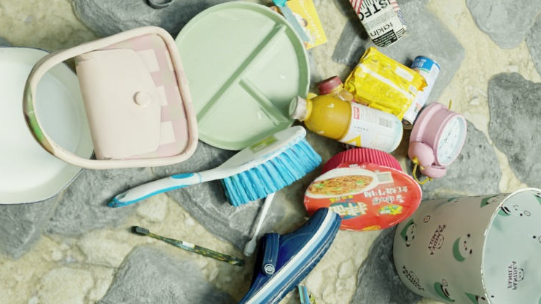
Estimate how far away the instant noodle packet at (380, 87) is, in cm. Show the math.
Opposite edges: (354, 68), (413, 102)
Real span across the view: about 12.1 cm
Span in the image = sqrt((413 - 354)^2 + (102 - 68)^2) = 68 px
Focal length: about 670 px
Depth = focal length * real span / span in the image = 670 * 12.1 / 68 = 119.2 cm
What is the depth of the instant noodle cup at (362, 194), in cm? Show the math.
Opposite edges: (305, 191), (422, 191)
Real span across the view: about 19.3 cm
Span in the image = 422 - 305 = 117 px
Depth = focal length * real span / span in the image = 670 * 19.3 / 117 = 110.5 cm
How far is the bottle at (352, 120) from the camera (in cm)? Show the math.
Opposite edges: (290, 104), (401, 139)
Real span across the view: about 18.9 cm
Span in the image = sqrt((401 - 290)^2 + (139 - 104)^2) = 116 px
Depth = focal length * real span / span in the image = 670 * 18.9 / 116 = 109.2 cm
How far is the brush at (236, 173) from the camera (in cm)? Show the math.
Opposite edges: (110, 206), (306, 130)
Real span across the view: about 31.8 cm
Span in the image = sqrt((306 - 110)^2 + (206 - 130)^2) = 210 px
Depth = focal length * real span / span in the image = 670 * 31.8 / 210 = 101.5 cm
